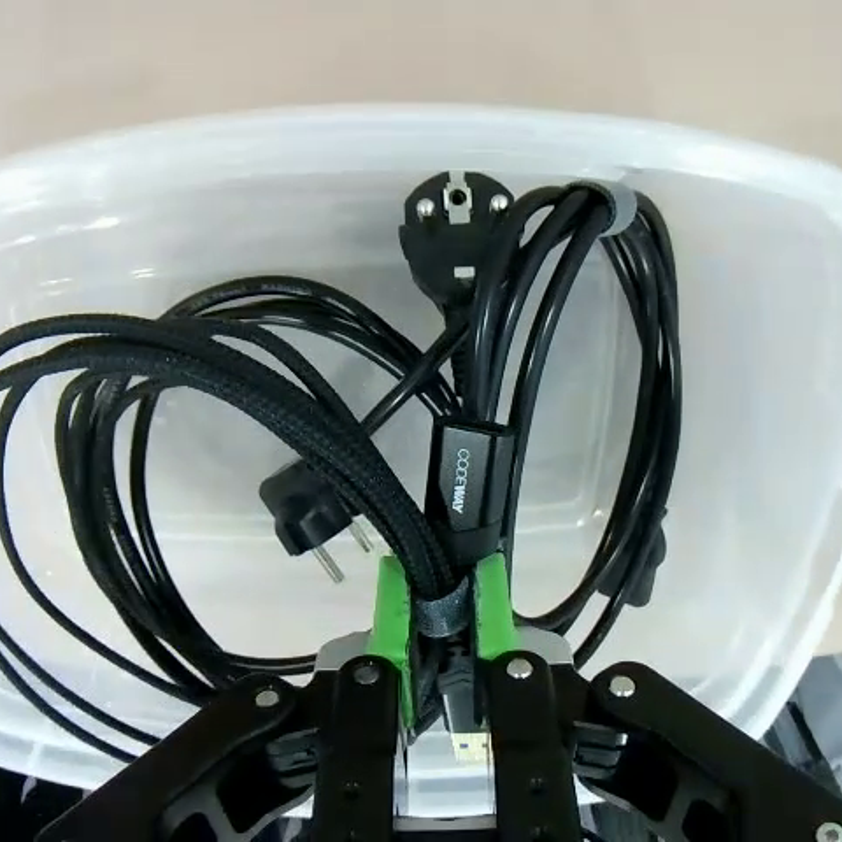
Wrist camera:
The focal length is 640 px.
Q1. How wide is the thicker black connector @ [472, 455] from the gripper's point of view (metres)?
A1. 0.018 m

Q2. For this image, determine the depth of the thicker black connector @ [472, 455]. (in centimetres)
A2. 13.8 cm

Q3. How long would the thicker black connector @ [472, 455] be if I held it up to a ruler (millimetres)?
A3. 32 mm

